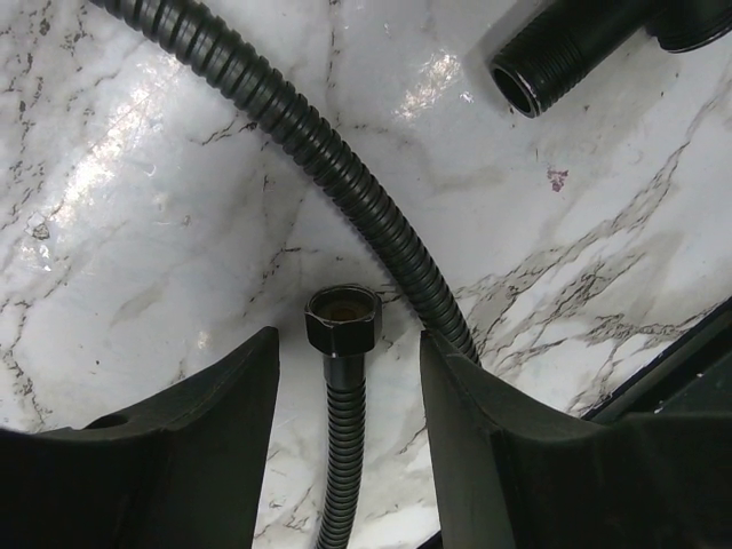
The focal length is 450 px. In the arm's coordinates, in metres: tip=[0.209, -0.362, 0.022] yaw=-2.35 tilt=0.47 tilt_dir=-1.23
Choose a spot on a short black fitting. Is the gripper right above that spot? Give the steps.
Short black fitting: at (573, 34)
Where the gripper would land: (349, 336)
Error right in the image ≈ 0.056 m
Error up in the image ≈ 0.089 m
Image right, in the arm's axes = (cos(yaw), sin(yaw)) = (cos(-2.35), sin(-2.35)) = (-0.703, -0.711)
Image up, in the arm's axes = (-sin(yaw), cos(yaw)) = (0.711, -0.703)
Move = error right × image right + error up × image up = 0.056 × (-0.703, -0.711) + 0.089 × (0.711, -0.703) = (0.024, -0.102) m
New position = tip + move = (0.209, -0.362) + (0.024, -0.102) = (0.233, -0.464) m
Distance to move = √(0.024² + (-0.102)²) = 0.105 m
Lined up (within 0.02 m)? 0.105 ≥ 0.02, so no
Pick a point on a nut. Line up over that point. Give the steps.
Nut: at (341, 313)
Where the gripper would land: (349, 336)
Error right in the image ≈ -0.003 m
Error up in the image ≈ 0.010 m
Image right, in the arm's axes = (cos(yaw), sin(yaw)) = (cos(-2.35), sin(-2.35)) = (-0.703, -0.711)
Image up, in the arm's axes = (-sin(yaw), cos(yaw)) = (0.711, -0.703)
Move = error right × image right + error up × image up = -0.003 × (-0.703, -0.711) + 0.010 × (0.711, -0.703) = (0.009, -0.005) m
New position = tip + move = (0.209, -0.362) + (0.009, -0.005) = (0.218, -0.367) m
Distance to move = √(0.009² + (-0.005)²) = 0.010 m
Already lined up (within 0.02 m)? 0.010 < 0.02, so yes
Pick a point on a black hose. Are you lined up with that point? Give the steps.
Black hose: at (181, 25)
Where the gripper would land: (349, 336)
Error right in the image ≈ -0.037 m
Error up in the image ≈ 0.090 m
Image right, in the arm's axes = (cos(yaw), sin(yaw)) = (cos(-2.35), sin(-2.35)) = (-0.703, -0.711)
Image up, in the arm's axes = (-sin(yaw), cos(yaw)) = (0.711, -0.703)
Move = error right × image right + error up × image up = -0.037 × (-0.703, -0.711) + 0.090 × (0.711, -0.703) = (0.090, -0.037) m
New position = tip + move = (0.209, -0.362) + (0.090, -0.037) = (0.299, -0.399) m
Distance to move = √(0.090² + (-0.037)²) = 0.097 m
Lined up (within 0.02 m)? 0.097 ≥ 0.02, so no
